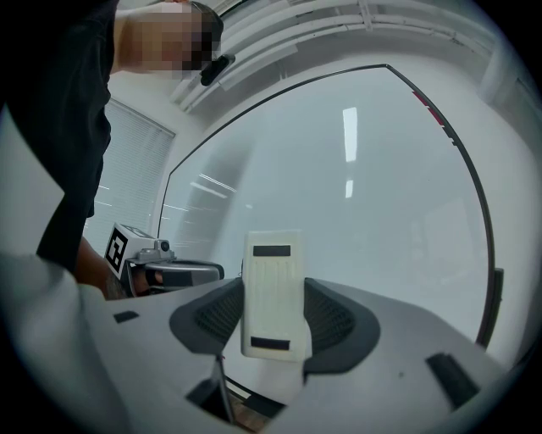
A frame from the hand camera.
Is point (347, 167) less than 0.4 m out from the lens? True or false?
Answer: True.
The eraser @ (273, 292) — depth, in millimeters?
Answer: Somewhere near 90 mm.
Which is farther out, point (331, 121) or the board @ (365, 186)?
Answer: Farther: point (331, 121)
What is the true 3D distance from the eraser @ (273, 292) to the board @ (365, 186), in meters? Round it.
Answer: Roughly 0.20 m in a straight line.
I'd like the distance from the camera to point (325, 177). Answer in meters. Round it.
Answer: Close to 0.21 m.
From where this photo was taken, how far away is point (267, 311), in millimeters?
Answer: I'd estimate 85 mm.
